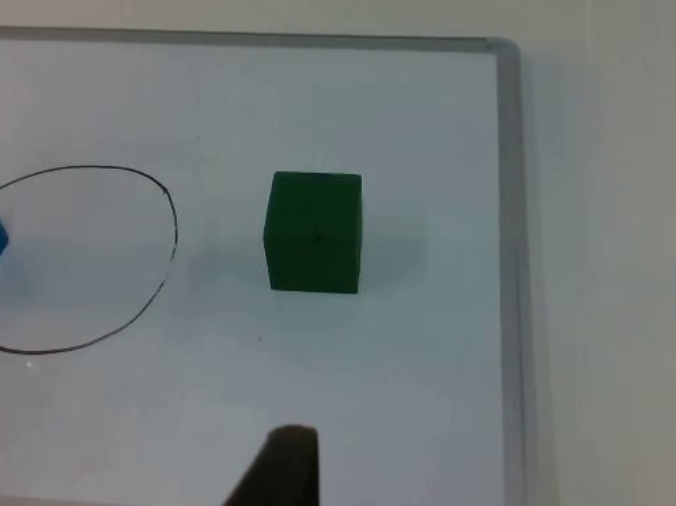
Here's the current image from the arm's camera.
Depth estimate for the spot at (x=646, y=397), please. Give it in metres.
0.415 m
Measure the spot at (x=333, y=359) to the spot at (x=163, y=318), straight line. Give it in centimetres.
9.9 cm
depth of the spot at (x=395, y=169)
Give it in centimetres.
52.6 cm
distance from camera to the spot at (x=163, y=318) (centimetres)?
46.0 cm
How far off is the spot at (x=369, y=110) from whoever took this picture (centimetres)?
56.4 cm
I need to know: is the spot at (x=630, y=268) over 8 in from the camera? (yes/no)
Yes
